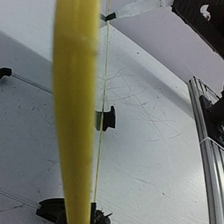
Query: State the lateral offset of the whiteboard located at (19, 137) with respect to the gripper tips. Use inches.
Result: 3 inches to the left
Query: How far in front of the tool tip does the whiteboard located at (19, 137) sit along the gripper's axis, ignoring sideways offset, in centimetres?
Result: 15 centimetres
